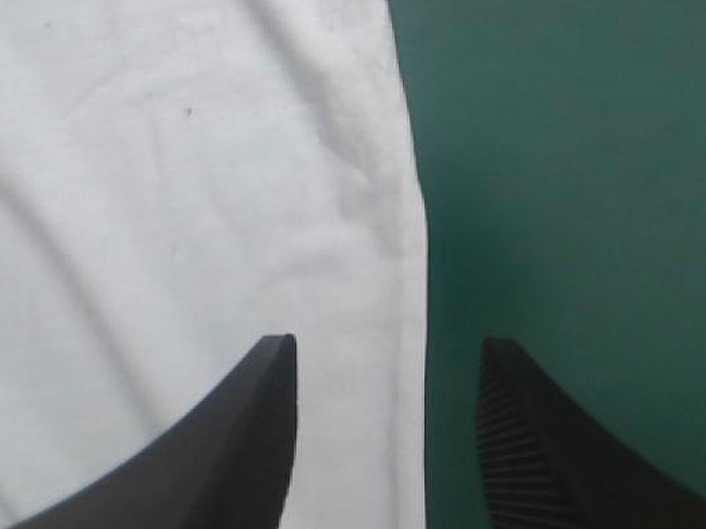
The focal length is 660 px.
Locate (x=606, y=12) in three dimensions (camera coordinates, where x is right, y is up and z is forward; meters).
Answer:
(0.091, 0.090, 0.230)

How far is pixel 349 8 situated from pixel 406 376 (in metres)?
0.13

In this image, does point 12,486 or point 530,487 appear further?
point 12,486

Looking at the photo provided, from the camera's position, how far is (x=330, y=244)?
237 mm

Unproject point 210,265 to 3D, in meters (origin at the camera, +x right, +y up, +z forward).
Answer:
(-0.051, 0.000, 0.241)

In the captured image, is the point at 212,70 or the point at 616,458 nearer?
the point at 616,458

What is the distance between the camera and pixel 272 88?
23.5cm

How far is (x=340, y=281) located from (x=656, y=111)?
128mm

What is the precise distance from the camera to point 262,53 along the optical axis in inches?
9.25

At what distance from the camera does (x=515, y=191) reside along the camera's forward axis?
239mm

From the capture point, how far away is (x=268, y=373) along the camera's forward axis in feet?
0.34

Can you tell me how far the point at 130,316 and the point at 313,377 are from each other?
0.226 feet

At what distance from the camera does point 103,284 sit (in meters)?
0.25

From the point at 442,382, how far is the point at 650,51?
14.1 cm

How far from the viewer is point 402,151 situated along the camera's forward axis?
0.758 feet

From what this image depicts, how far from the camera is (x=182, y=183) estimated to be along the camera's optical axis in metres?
0.24

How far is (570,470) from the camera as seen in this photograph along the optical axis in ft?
0.26

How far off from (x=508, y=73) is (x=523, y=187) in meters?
0.04

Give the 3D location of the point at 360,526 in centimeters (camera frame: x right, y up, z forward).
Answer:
(0.3, -9.4, 24.9)

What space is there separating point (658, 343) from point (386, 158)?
11.7 centimetres
